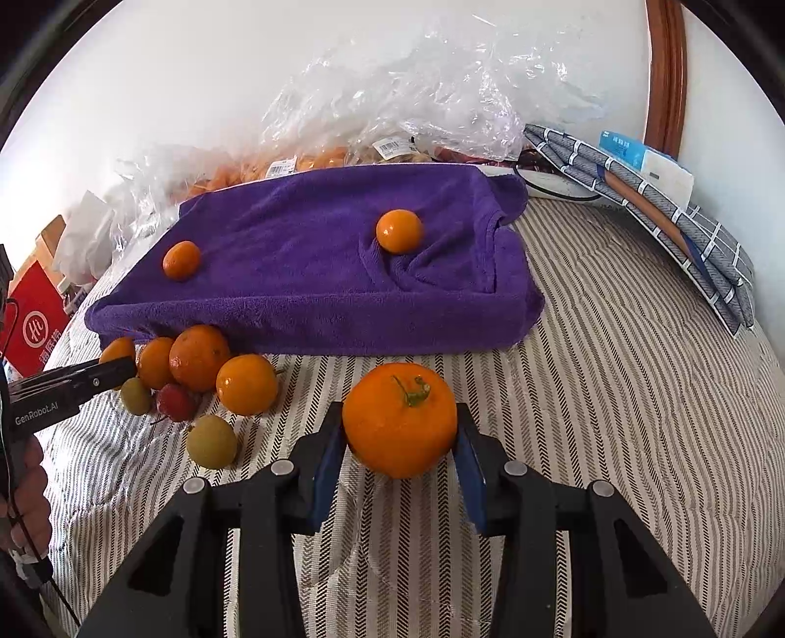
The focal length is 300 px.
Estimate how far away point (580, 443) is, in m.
0.12
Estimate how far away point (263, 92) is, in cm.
32.8
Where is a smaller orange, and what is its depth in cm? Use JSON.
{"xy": [184, 257], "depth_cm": 22.1}
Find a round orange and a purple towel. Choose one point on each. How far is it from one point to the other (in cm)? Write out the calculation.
Round orange: at (402, 411), depth ≈ 9.7 cm
Purple towel: at (295, 273), depth ≈ 21.7 cm
Difference in the image plane ≈ 10.6 cm
Depth difference = 21.7 − 9.7 = 12.0 cm
Distance = √(difference in the image plane² + depth difference²) = √(10.6² + 12.0²) = 16.0 cm
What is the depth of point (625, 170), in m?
0.20
